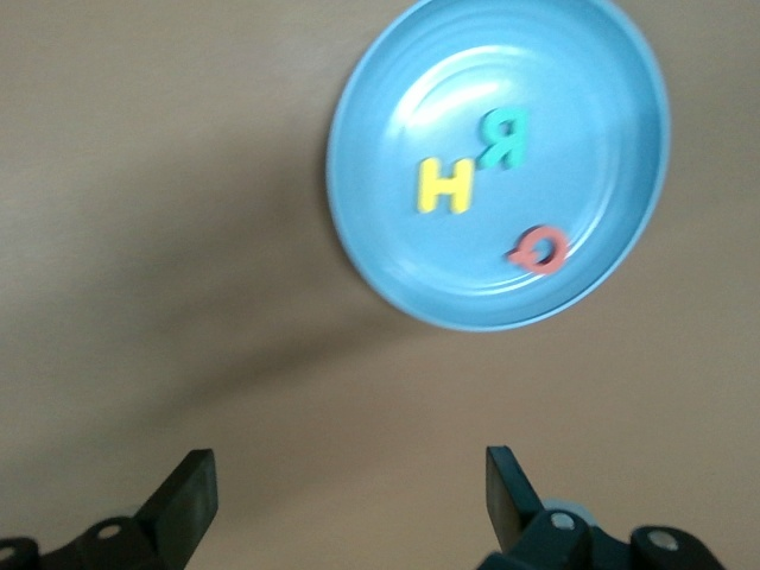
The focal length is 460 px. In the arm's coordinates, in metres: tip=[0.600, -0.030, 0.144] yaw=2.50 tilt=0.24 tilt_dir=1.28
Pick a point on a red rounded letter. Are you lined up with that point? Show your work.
Red rounded letter: at (538, 249)
Going straight down, the gripper lands at: (344, 303)
Error right in the image: about 0.127 m
Error up in the image: about 0.032 m
Image right, in the arm's axes = (cos(yaw), sin(yaw)) = (cos(2.50), sin(2.50)) = (-0.801, 0.598)
Image up, in the arm's axes = (-sin(yaw), cos(yaw)) = (-0.598, -0.801)
Move = error right * image right + error up * image up = 0.127 * (-0.801, 0.598) + 0.032 * (-0.598, -0.801) = (-0.121, 0.050) m
Target = tip + move = (0.600, -0.030) + (-0.121, 0.050) = (0.479, 0.020) m
Length of the move = sqrt((-0.121)^2 + 0.050^2) = 0.131 m
Lined up (within 0.02 m)? 0.131 >= 0.02, so no
